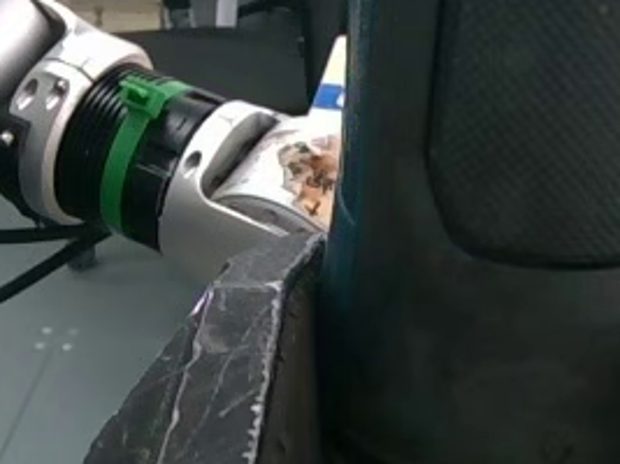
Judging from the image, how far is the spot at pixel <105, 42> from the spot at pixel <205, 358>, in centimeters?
25.4 centimeters.

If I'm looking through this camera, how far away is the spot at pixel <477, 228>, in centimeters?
7.2 centimeters.

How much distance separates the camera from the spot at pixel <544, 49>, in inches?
2.5 inches.

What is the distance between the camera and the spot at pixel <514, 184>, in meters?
0.069 meters.

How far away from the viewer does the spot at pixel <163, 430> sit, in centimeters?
6.7 centimeters.

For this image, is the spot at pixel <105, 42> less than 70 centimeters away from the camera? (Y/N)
Y.

